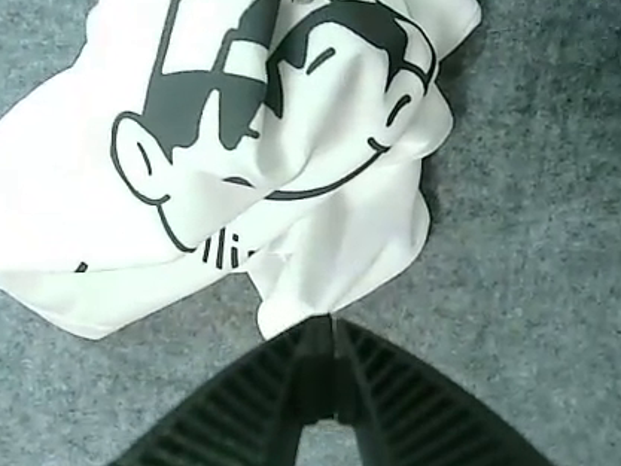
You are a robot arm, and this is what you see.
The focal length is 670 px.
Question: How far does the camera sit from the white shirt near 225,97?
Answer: 7 inches.

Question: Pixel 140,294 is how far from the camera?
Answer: 10 inches.

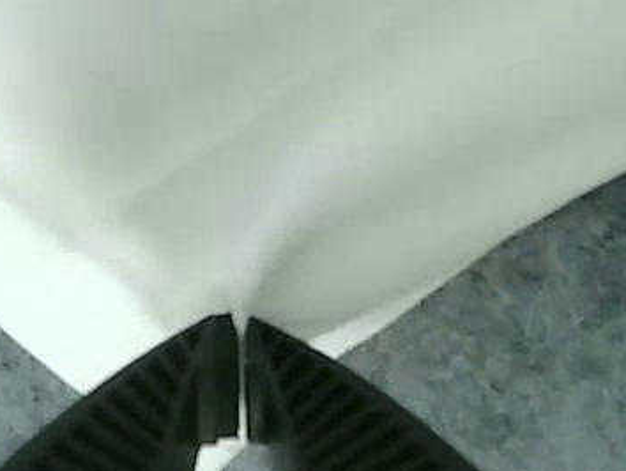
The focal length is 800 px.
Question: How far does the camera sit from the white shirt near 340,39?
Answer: 5 inches.

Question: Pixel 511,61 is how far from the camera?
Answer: 5 inches.

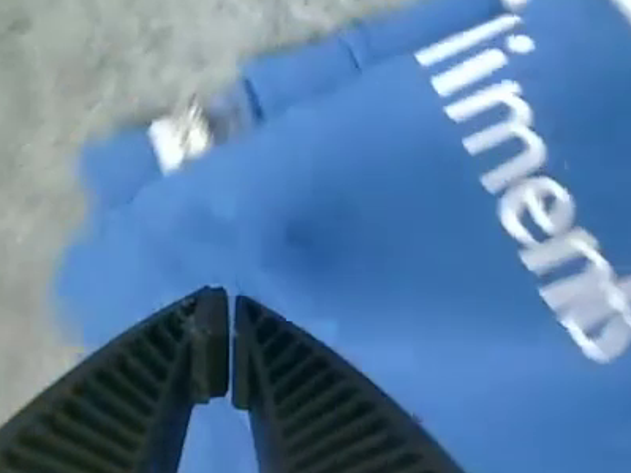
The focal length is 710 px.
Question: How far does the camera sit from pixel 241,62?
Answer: 6 inches.

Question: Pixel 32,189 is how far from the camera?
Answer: 6 inches.

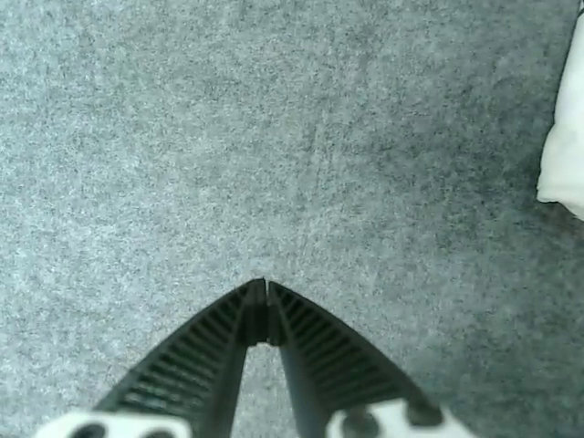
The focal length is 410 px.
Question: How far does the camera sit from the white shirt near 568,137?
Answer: 9 inches.

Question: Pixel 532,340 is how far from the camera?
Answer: 9 inches.

